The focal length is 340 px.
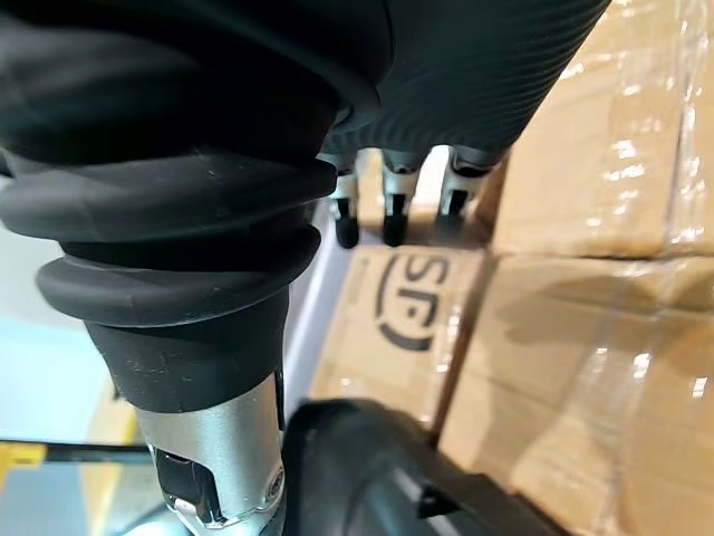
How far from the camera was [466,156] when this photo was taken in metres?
0.11

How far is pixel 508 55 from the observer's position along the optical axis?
0.06m

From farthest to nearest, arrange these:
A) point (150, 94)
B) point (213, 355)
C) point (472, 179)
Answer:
1. point (472, 179)
2. point (213, 355)
3. point (150, 94)

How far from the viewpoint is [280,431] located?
99 mm

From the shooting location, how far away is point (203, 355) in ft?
0.22

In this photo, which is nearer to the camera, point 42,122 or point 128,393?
point 42,122

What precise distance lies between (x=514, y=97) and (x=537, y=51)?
1.3 centimetres

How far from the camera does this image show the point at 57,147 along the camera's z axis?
1.72 inches

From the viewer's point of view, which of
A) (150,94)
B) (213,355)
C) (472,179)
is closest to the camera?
(150,94)

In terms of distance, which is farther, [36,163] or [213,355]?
[213,355]

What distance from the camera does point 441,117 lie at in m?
0.08

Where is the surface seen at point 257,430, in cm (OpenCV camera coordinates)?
(-2.3, 3.7, 8.5)

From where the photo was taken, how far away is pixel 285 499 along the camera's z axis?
104 mm

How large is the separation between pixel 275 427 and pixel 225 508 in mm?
24

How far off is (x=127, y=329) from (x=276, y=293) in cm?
2.9

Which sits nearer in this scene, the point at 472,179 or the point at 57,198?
the point at 57,198

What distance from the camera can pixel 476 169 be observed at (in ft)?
0.42

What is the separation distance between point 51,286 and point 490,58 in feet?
0.28

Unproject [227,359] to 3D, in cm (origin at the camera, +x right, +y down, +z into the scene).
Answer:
(-2.5, 1.6, 7.0)

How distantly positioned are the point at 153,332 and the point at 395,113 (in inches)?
2.72

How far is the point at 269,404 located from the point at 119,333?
3.8cm

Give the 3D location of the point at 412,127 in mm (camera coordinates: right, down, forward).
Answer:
(16, -39, 84)

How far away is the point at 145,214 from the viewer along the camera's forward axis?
4.5 centimetres
